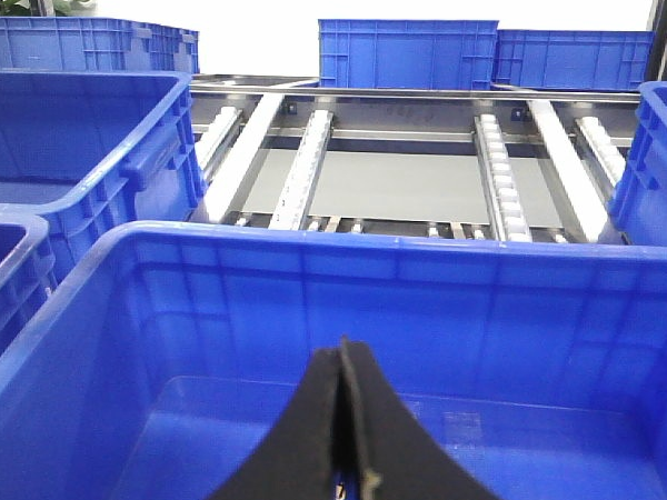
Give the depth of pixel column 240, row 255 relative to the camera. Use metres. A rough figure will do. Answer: ~0.41 metres
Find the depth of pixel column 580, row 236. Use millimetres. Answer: ~657 millimetres
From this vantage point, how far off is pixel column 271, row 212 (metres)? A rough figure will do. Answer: ~0.80 metres
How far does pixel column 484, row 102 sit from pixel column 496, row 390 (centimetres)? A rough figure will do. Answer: ~69 centimetres
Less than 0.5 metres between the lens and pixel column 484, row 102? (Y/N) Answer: N
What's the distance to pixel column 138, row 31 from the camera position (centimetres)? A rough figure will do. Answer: ~151 centimetres
